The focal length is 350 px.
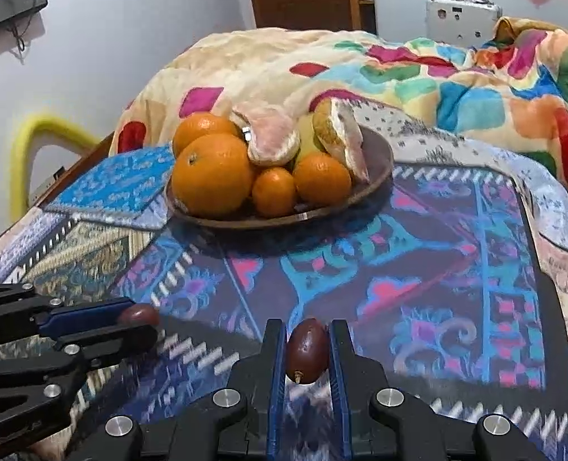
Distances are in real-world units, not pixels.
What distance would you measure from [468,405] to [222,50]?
85.7 centimetres

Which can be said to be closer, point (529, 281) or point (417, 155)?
point (529, 281)

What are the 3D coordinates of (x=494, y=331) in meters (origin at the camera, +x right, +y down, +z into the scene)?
(0.107, 0.051, 0.150)

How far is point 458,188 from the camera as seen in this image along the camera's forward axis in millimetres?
248

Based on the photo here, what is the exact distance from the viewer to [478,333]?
0.151m

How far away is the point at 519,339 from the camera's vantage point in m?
0.141

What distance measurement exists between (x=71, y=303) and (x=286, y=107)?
42.8cm

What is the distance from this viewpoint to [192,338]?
7.10 inches

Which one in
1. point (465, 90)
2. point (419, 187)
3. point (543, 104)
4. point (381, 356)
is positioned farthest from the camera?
point (465, 90)

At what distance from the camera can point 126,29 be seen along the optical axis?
1425 millimetres

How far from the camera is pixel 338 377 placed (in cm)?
8.5

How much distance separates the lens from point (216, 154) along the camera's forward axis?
0.225 metres

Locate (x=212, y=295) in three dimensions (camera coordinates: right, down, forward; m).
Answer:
(-0.044, 0.039, 0.206)

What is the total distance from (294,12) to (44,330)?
2815 mm

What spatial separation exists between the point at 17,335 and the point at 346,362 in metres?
0.173

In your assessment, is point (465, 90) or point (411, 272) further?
point (465, 90)

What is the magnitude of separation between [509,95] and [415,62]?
1.205 feet

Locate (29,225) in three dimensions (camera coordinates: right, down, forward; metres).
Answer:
(-0.315, -0.011, 0.346)

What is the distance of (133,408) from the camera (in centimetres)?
14.8

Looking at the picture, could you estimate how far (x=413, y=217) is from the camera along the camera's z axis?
0.762 feet

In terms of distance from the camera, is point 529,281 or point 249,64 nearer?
point 529,281

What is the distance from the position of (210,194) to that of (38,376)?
152mm

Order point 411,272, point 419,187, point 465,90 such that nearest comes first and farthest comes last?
point 411,272 → point 419,187 → point 465,90
